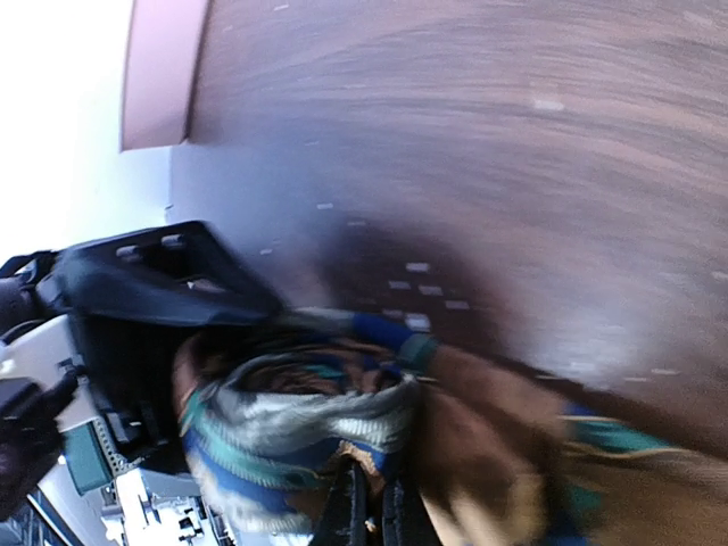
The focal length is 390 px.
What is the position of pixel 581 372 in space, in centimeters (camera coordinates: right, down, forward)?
(4.2, 2.0, 6.7)

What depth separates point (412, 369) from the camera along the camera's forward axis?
0.331 ft

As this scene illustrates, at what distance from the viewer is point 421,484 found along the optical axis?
9.3cm

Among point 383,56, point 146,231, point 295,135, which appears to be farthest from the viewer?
point 295,135

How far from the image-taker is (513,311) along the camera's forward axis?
8.0 centimetres

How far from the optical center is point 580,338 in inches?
2.63

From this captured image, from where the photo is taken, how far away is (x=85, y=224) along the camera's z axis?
1.978 feet

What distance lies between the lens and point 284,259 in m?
0.182

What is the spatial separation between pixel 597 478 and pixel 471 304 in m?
0.050

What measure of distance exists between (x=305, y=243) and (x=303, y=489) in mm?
101

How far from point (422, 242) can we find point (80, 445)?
911 mm

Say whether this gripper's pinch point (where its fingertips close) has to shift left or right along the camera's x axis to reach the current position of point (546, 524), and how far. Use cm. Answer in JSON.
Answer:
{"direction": "right", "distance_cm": 3.7}

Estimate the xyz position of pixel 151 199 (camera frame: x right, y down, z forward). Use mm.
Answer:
(-421, -137, 658)

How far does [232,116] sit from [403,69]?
18.5 centimetres

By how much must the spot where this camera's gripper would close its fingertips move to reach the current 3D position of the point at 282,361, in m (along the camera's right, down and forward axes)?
(-0.026, -0.029, 0.012)

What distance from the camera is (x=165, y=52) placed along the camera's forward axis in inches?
12.58

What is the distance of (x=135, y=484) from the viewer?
8.377ft

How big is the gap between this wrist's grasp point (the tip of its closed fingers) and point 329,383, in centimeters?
2.9

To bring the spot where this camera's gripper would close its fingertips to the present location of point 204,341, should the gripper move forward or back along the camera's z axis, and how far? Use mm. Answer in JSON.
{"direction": "forward", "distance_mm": 29}

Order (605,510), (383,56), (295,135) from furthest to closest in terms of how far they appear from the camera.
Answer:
1. (295,135)
2. (383,56)
3. (605,510)

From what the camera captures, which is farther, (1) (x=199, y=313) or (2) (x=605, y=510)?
(1) (x=199, y=313)

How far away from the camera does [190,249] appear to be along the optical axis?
0.142 m

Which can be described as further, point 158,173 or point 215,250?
point 158,173

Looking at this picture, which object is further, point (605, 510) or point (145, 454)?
point (145, 454)

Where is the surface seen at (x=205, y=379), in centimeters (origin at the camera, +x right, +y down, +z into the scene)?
(-4.8, 3.2, 10.4)

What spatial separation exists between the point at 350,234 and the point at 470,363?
0.203ft

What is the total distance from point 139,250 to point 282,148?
0.081m
